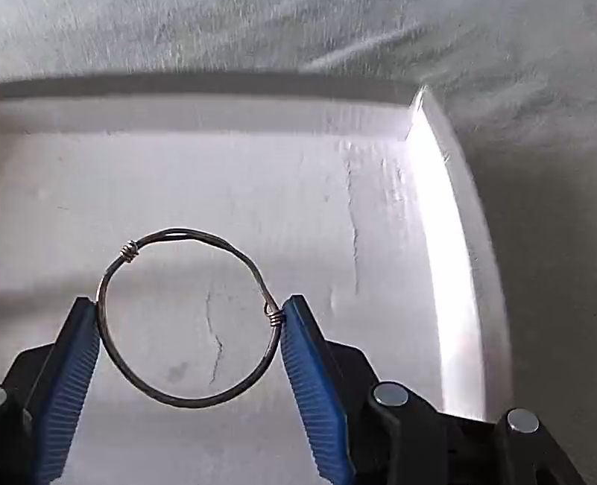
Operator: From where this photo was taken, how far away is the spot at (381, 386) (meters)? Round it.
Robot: 0.08 m
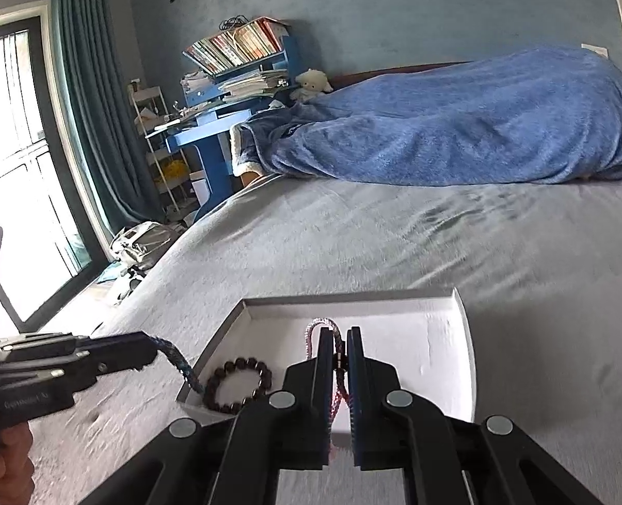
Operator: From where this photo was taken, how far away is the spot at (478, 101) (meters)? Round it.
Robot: 0.80 m
